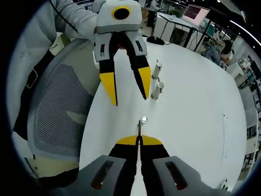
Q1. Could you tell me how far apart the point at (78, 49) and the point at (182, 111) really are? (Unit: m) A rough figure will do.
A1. 0.41 m

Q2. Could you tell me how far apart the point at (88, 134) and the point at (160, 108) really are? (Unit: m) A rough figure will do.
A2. 0.23 m

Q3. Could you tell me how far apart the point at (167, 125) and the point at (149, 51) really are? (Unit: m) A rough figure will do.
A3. 0.35 m

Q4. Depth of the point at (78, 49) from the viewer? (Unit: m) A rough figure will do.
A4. 0.20 m from the camera.

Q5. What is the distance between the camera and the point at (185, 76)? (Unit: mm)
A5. The camera is 329 mm from the point at (185, 76).

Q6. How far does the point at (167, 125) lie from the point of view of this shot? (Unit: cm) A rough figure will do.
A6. The camera is 23 cm from the point at (167, 125).

